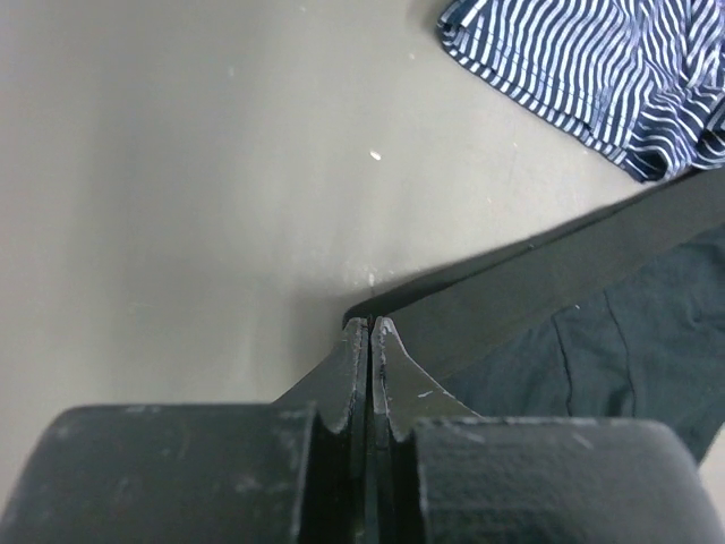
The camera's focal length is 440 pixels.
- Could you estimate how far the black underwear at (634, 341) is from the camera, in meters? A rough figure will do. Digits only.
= 0.28
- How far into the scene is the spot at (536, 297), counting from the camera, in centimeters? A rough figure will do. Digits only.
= 24
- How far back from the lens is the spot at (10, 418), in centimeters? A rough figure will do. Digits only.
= 15
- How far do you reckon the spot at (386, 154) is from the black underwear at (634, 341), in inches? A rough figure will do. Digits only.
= 8
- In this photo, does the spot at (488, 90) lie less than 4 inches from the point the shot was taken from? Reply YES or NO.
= NO.
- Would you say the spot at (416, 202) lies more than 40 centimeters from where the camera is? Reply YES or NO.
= NO.
